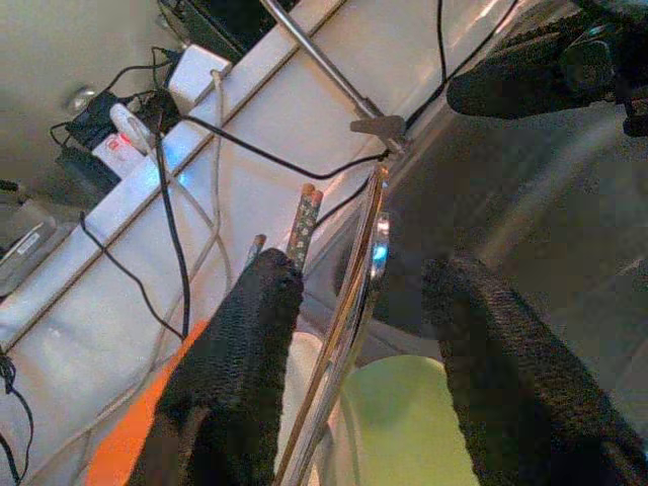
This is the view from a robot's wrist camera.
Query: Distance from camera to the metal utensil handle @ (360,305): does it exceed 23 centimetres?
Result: nope
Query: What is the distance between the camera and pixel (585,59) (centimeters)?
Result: around 14.7 centimetres
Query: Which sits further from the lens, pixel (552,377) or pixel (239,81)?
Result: pixel (239,81)
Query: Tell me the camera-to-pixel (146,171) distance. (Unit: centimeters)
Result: around 49.1 centimetres
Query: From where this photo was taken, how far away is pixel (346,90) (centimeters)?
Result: around 52.7 centimetres
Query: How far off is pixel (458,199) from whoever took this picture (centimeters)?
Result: around 52.7 centimetres
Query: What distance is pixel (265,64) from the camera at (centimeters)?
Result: around 52.7 centimetres
